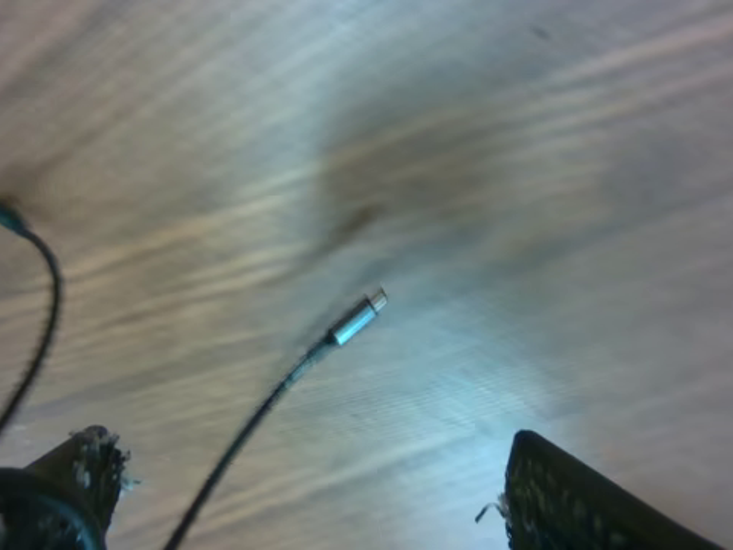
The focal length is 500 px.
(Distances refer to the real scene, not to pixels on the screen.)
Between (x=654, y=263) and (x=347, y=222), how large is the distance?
142 mm

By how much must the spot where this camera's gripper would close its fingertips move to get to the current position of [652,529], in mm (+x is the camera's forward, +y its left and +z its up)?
(-32, -43, 4)

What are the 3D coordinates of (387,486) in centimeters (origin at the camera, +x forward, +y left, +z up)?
(29.4, -1.2, -12.5)

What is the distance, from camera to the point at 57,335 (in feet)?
0.896

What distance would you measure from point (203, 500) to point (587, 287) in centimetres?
25.9

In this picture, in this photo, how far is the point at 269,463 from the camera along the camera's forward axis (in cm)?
29.5

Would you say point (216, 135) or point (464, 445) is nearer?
point (216, 135)

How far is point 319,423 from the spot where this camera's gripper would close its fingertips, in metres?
0.195

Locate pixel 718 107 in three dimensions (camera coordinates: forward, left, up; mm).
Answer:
(212, -142, 68)

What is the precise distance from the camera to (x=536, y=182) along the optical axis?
0.745 ft

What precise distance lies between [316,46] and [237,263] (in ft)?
0.360

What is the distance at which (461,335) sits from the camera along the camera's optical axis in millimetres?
256

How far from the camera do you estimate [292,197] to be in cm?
23.6

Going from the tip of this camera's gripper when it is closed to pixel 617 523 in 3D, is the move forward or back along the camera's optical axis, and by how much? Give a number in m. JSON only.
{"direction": "back", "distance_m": 0.030}

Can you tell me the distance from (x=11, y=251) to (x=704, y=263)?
34.8 centimetres

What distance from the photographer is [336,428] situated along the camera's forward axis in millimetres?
282

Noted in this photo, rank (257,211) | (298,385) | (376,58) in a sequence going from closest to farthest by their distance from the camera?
(376,58) < (257,211) < (298,385)

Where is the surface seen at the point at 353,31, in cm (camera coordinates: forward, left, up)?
(20.9, 0.6, 10.3)

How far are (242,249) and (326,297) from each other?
49mm

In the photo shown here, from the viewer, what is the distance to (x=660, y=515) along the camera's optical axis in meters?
0.067

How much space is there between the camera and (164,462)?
0.986ft

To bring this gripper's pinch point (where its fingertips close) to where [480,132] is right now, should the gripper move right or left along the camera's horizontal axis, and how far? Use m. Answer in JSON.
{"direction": "right", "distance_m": 0.058}

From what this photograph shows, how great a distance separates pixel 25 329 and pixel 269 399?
5.91 inches

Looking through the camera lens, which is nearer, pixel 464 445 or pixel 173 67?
pixel 173 67

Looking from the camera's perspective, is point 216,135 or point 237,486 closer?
point 216,135

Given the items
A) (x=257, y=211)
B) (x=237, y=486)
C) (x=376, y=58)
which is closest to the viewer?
(x=376, y=58)

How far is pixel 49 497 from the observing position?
0.066 metres
